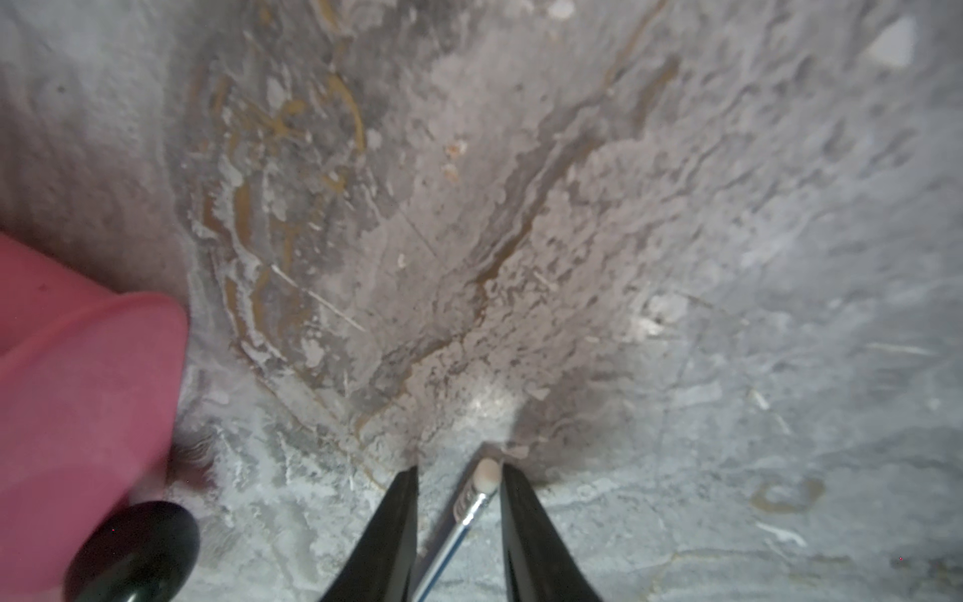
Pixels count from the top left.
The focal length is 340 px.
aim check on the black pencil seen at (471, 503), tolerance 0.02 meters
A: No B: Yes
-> B
